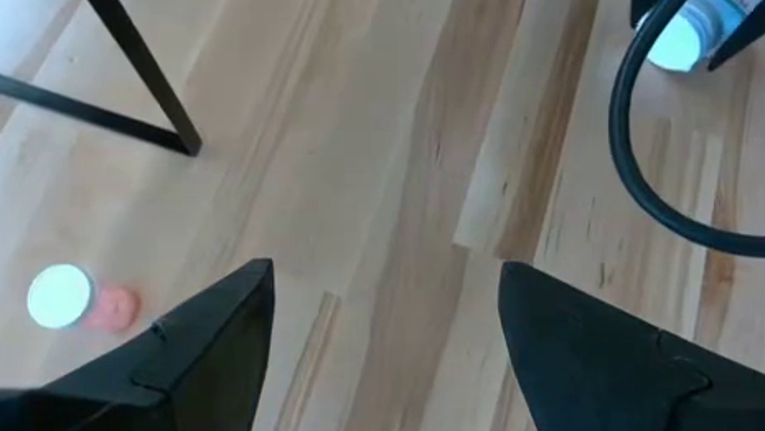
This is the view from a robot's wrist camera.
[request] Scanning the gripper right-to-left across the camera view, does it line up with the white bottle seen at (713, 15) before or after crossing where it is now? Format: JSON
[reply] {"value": "before"}
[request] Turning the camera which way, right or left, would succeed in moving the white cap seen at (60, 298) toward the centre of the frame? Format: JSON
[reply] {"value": "left"}
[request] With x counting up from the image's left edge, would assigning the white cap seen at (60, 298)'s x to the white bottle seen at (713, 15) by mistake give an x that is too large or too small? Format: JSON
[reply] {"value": "too small"}
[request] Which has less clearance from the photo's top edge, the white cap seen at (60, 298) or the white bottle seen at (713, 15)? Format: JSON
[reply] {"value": "the white bottle"}
